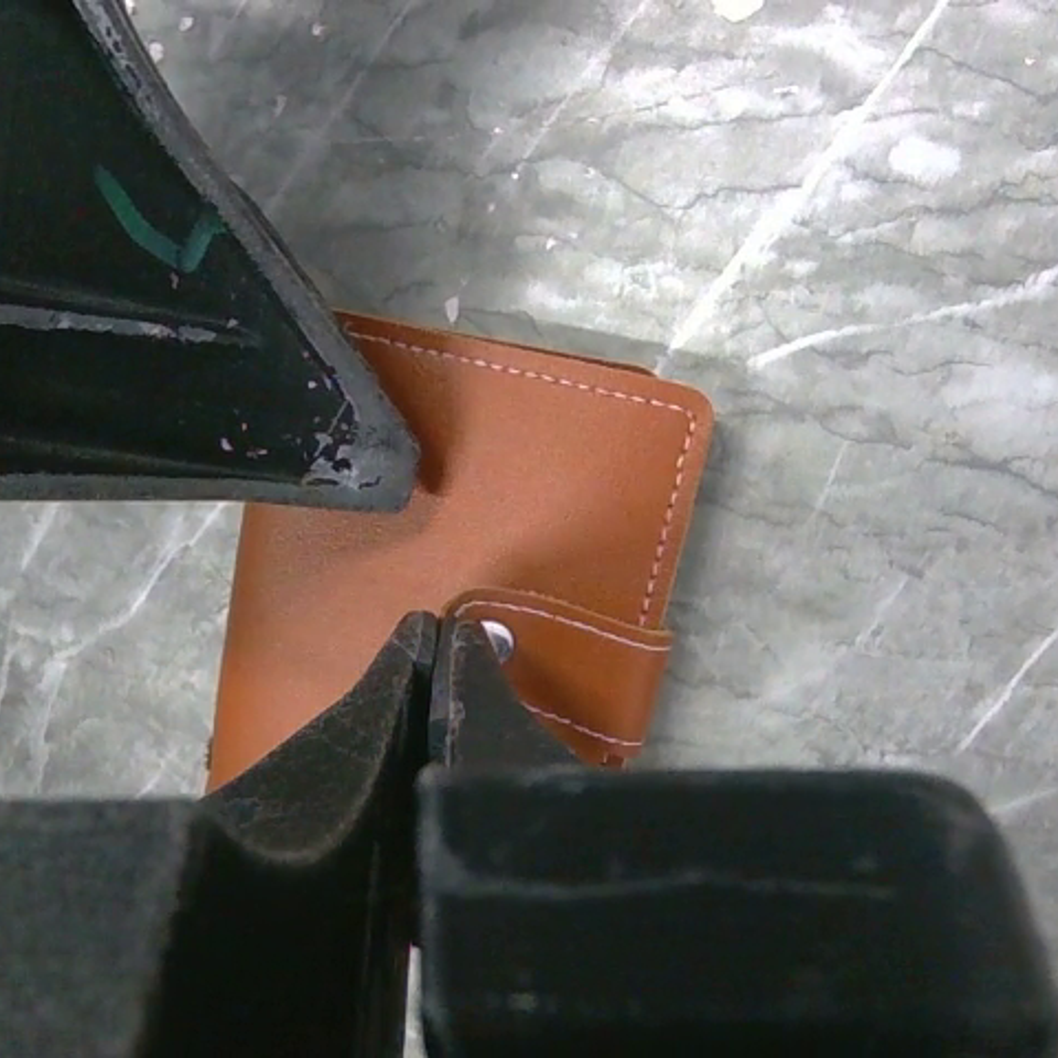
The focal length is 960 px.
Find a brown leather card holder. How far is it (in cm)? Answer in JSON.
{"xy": [532, 541], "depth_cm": 16.0}
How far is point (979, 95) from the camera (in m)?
0.14
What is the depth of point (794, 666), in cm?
16.2
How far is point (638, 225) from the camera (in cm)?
16.2
